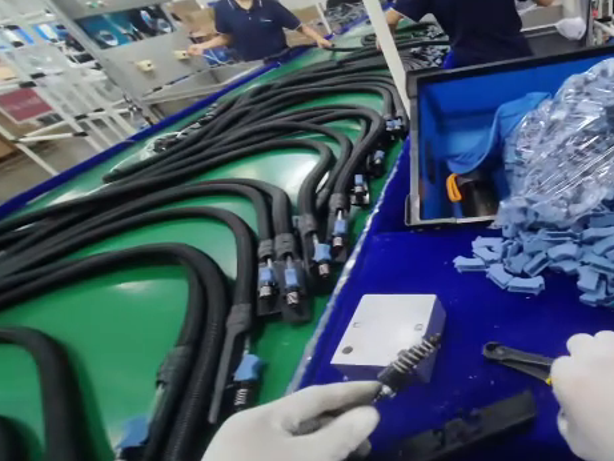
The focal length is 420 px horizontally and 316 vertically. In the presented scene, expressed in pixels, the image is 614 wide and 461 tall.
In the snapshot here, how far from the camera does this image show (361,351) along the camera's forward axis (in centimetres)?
42.3

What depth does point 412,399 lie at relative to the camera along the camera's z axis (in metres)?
0.403

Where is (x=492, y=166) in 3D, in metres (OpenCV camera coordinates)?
(0.337, -0.159, 0.720)

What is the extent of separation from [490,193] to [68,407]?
29.10 inches

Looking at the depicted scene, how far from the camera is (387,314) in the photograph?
17.52 inches

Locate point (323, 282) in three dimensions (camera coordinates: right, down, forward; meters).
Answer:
(0.028, 0.106, 0.674)

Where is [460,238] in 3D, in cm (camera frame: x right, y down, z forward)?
(21.0, 1.7, 55.9)

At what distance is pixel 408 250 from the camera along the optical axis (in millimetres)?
598

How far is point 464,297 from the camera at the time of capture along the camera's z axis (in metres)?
0.481

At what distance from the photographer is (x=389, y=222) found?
2.433 ft

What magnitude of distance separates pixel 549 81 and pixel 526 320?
24.16 inches

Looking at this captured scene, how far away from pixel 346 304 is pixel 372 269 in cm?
7.4

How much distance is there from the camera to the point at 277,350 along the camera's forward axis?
62.2 cm

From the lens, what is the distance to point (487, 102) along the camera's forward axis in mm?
796

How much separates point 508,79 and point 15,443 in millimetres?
1030

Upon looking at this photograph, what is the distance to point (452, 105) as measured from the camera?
83.9cm
